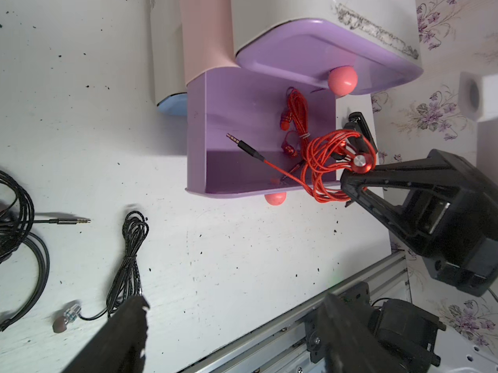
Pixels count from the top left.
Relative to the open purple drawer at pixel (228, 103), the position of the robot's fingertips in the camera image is lower.
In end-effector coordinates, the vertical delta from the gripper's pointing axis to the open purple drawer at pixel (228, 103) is 0.7 centimeters up.
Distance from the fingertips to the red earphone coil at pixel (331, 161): 17.7 centimeters.
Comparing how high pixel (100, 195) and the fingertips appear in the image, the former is higher.
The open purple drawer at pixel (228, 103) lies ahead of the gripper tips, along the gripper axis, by 21.2 centimeters.
